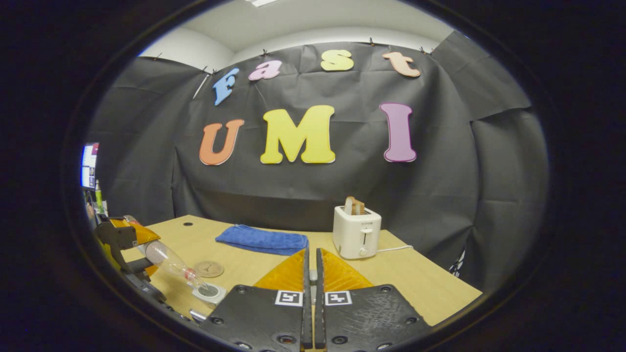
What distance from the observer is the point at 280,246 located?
481mm

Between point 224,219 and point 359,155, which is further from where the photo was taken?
point 224,219

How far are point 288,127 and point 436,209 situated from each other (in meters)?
0.81

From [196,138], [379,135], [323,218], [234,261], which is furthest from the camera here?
[196,138]

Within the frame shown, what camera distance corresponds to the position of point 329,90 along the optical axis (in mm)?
692

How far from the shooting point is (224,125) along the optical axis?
2.599 ft

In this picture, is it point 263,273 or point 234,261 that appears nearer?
point 263,273

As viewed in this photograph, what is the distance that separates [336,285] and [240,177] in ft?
2.46

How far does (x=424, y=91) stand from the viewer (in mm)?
521

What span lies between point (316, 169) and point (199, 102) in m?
1.14

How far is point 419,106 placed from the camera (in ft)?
1.75

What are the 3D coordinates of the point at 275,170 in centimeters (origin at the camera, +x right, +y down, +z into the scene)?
(-17.7, -4.0, 69.9)

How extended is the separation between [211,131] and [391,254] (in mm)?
1176

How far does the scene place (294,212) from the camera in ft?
2.25

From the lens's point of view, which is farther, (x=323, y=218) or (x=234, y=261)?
(x=323, y=218)

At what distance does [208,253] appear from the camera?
37.9cm

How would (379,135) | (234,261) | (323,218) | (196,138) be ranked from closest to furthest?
(234,261)
(379,135)
(323,218)
(196,138)

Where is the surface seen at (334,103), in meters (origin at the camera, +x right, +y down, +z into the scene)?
(0.098, -0.409, 0.674)

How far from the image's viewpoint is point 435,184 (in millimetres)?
524

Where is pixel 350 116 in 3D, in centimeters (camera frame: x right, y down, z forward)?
(16.5, -31.9, 64.7)

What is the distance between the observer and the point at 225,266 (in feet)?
1.10

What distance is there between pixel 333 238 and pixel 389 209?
27.9cm

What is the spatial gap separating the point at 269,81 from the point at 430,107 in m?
0.91
